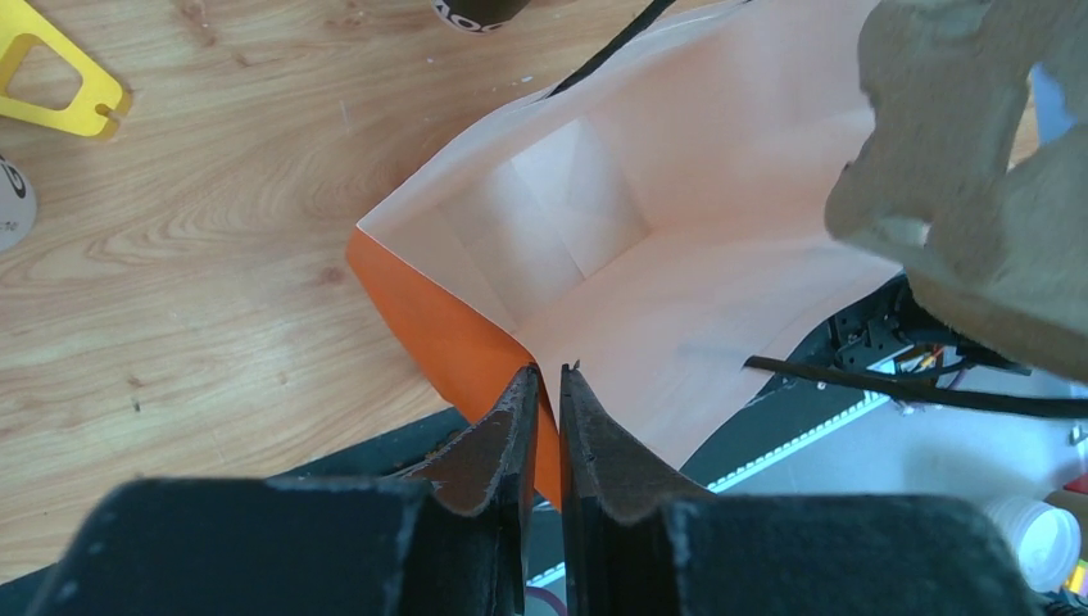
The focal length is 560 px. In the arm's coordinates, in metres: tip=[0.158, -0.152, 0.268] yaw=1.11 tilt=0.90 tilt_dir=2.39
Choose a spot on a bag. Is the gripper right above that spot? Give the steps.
Bag: pixel (602, 238)
Where the gripper would land: (422, 321)
Offset right in the image ≈ 0.117 m
Offset up in the image ≈ 0.060 m
Image right, in the arm's axes = (cos(yaw), sin(yaw)) = (cos(1.11), sin(1.11)) = (0.445, 0.896)
Image up, in the arm's axes = (-sin(yaw), cos(yaw)) = (-0.896, 0.445)
Move = offset right · image right + offset up · image up = 0.117 · (0.445, 0.896) + 0.060 · (-0.896, 0.445) = (-0.002, 0.132) m
Target = tip + move = (0.158, -0.152) + (-0.002, 0.132) = (0.156, -0.020) m
Length of the move = √((-0.002)² + 0.132²) = 0.132 m
Lined up (within 0.02 m)? 0.132 ≥ 0.02, so no
